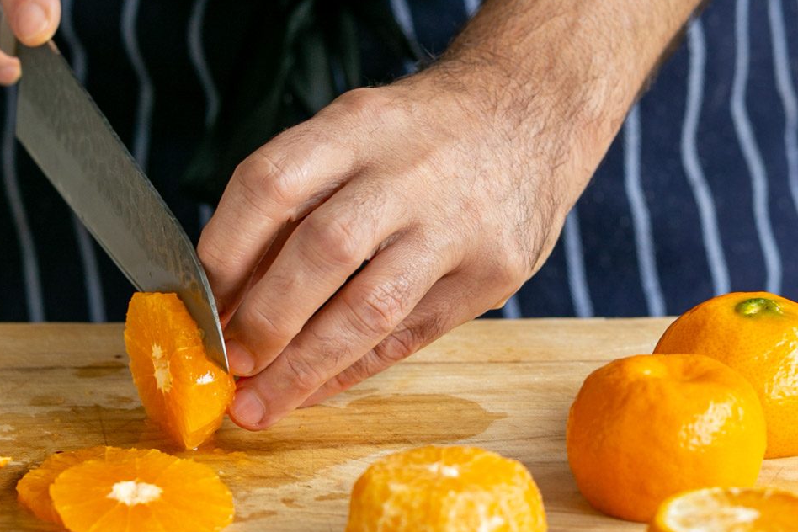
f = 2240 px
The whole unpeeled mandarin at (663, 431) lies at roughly 68.9 cm from the camera.
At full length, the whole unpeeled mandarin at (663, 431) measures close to 6.2 cm.
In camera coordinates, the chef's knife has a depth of 81.4 cm.
